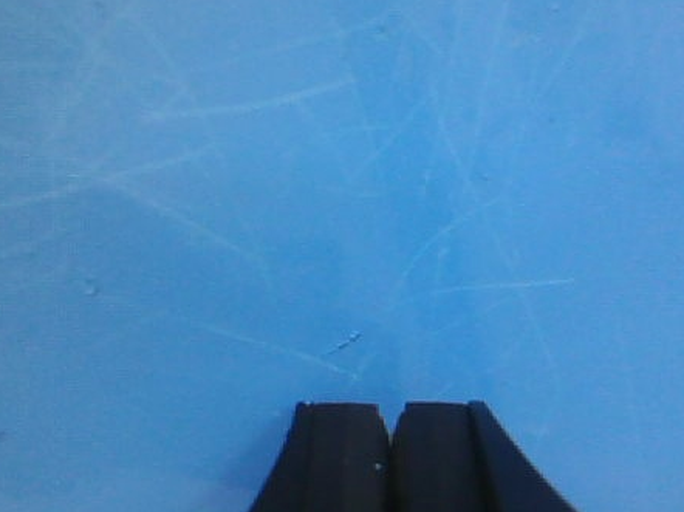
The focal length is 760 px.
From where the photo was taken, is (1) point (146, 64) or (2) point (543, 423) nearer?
(1) point (146, 64)

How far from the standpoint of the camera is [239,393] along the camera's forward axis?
0.405ft

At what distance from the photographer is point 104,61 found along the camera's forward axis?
0.11m

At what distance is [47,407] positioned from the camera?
4.68 inches

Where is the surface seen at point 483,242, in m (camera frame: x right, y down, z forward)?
(0.025, -0.002, 0.131)

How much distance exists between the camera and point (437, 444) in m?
0.10

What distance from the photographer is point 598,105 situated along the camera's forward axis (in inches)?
5.22

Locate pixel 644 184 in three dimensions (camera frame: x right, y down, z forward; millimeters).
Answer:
(55, -13, 136)

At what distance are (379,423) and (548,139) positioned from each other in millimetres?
58

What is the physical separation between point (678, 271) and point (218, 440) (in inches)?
3.48

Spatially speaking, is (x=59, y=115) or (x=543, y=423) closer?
(x=59, y=115)

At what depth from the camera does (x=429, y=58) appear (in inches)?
4.94

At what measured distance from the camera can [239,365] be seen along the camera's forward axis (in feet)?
0.41

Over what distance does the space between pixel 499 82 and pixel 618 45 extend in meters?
0.02

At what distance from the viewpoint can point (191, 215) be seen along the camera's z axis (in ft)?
0.39

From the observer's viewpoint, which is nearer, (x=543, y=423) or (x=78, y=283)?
(x=78, y=283)

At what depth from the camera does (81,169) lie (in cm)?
11.5

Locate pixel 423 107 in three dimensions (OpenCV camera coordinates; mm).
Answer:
(13, -25, 126)

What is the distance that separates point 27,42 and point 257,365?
0.192 feet

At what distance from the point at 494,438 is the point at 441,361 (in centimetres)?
3.1

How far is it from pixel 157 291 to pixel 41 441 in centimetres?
2.8
